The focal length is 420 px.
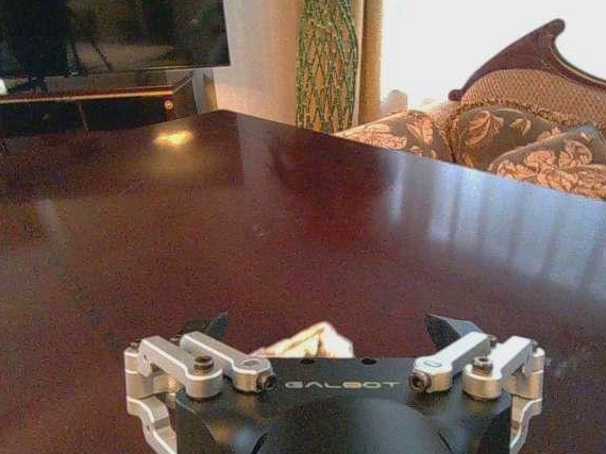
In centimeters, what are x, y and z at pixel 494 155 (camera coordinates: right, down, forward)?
(62.0, -23.0, 133.0)

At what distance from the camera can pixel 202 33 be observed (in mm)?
2139

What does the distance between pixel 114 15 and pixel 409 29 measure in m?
1.593

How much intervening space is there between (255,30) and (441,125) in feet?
5.244

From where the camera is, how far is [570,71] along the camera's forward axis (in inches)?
54.17

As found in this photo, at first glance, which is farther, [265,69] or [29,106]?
[265,69]

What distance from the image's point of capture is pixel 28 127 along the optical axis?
223.0 centimetres

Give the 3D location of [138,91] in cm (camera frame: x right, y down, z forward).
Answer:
(-84.0, -69.2, 212.9)

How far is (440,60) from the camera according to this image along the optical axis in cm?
231.0

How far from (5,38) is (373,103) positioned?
6.473ft

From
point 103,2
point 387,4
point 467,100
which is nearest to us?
point 467,100

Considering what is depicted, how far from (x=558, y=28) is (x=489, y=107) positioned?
14.30 inches

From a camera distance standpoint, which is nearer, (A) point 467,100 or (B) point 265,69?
(A) point 467,100

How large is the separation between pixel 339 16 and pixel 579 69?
97.9cm

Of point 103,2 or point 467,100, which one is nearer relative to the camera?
point 467,100

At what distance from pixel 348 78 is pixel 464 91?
0.551 meters

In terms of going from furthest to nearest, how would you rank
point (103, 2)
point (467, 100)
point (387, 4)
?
point (387, 4)
point (103, 2)
point (467, 100)

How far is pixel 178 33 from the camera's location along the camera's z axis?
211.3 centimetres

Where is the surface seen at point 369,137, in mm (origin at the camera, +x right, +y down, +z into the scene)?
(208, -279, 1295)

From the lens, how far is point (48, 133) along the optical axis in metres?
2.242

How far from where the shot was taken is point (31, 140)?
7.360 ft

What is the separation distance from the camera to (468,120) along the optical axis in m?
1.403

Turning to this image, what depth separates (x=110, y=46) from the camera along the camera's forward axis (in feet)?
6.773
